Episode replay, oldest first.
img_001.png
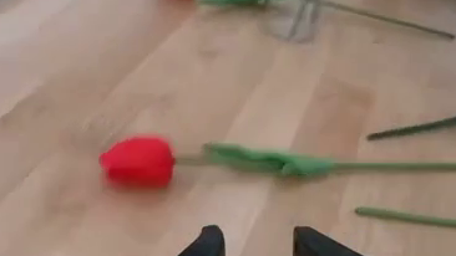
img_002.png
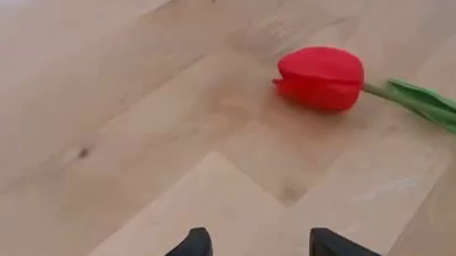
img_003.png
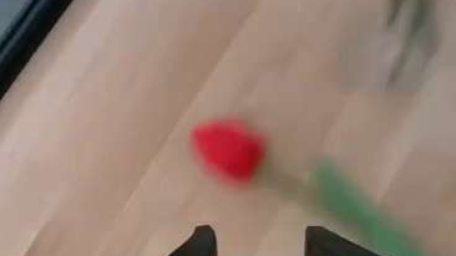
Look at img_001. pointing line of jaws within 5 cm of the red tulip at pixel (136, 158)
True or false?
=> False
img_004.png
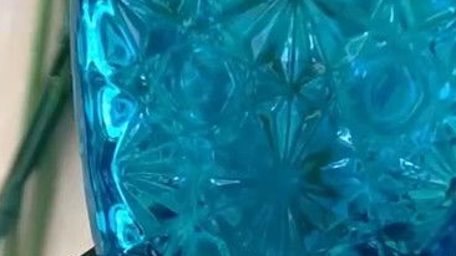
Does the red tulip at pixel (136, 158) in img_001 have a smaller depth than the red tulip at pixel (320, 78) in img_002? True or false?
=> False
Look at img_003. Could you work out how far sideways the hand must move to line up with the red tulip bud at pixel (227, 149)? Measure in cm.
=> 0.7 cm left
